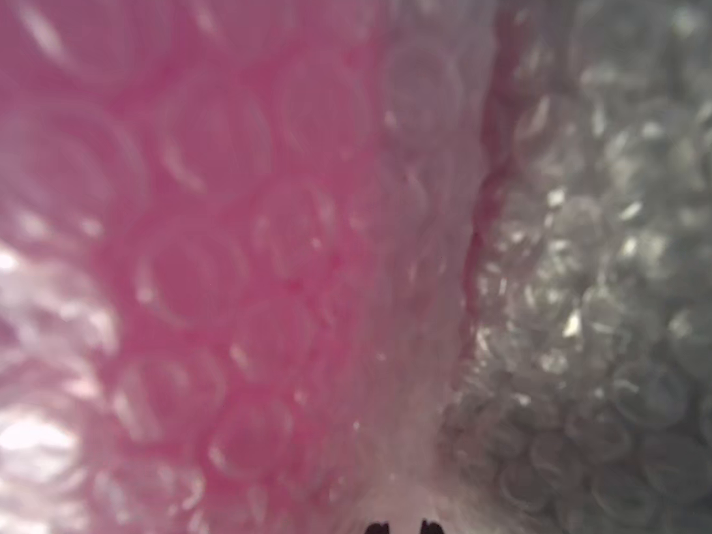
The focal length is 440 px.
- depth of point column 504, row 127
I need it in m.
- 0.062 meters
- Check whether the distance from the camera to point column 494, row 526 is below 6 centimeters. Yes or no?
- no
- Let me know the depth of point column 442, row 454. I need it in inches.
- 3.9 inches
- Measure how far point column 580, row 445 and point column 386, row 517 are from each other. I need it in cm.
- 4.8 centimeters
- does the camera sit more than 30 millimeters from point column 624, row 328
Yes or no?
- yes
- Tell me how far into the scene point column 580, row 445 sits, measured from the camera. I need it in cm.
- 7.1 centimeters
